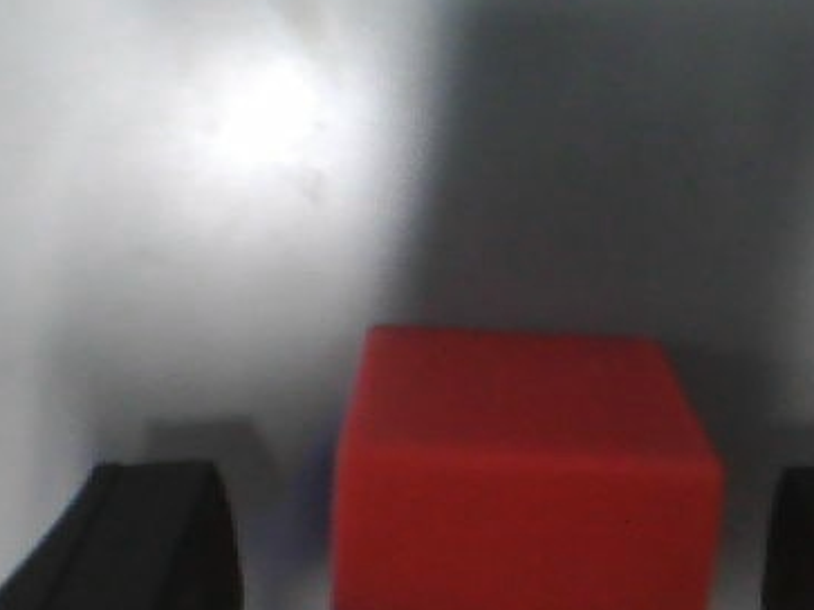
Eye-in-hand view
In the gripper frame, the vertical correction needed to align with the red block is 0.014 metres up.
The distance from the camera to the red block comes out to 0.100 metres.
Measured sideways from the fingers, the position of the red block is 0.004 metres right.
